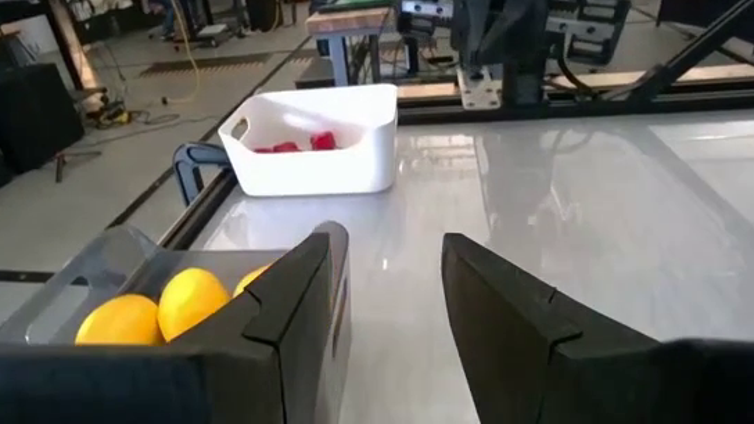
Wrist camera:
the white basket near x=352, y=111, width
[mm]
185 millimeters
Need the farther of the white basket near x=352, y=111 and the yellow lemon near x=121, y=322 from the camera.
the white basket
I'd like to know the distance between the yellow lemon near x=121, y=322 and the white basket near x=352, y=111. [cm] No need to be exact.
36 centimeters
